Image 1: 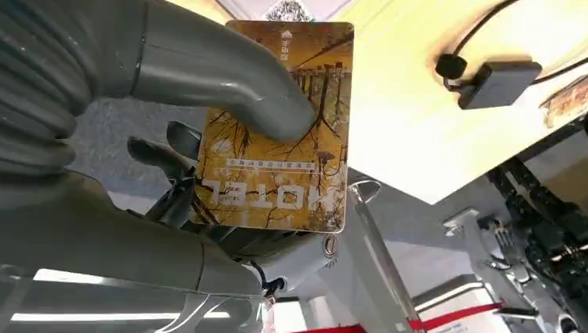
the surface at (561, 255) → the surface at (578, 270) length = 0.1 m
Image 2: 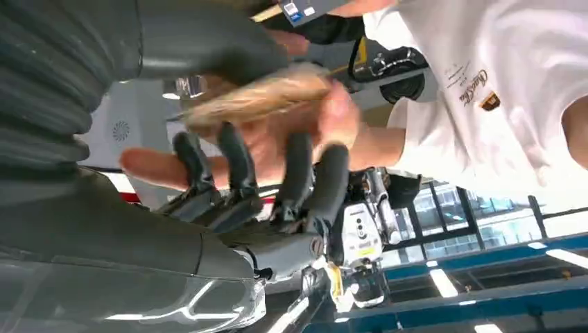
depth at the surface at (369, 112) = 2.8 m
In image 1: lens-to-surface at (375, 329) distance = 1.2 m
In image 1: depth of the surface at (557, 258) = 1.6 m
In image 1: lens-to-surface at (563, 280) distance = 1.6 m
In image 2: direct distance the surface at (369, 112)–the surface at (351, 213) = 1.3 m
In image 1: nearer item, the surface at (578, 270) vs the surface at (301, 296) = the surface at (578, 270)
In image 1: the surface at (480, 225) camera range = 3.3 m
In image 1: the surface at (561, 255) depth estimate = 1.6 m
